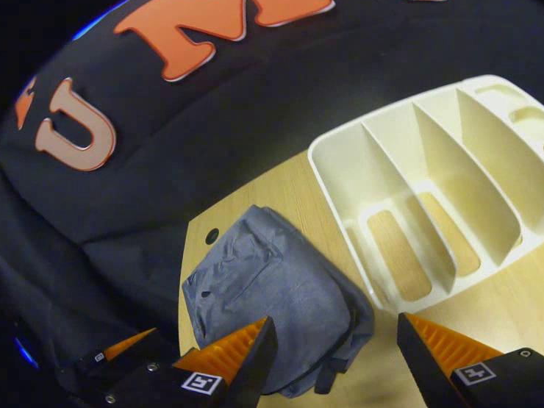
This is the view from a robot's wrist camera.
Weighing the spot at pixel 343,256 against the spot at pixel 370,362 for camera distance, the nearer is the spot at pixel 370,362.
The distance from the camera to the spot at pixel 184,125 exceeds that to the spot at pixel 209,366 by 365 mm.
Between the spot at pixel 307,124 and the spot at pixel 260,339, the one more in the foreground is the spot at pixel 260,339.
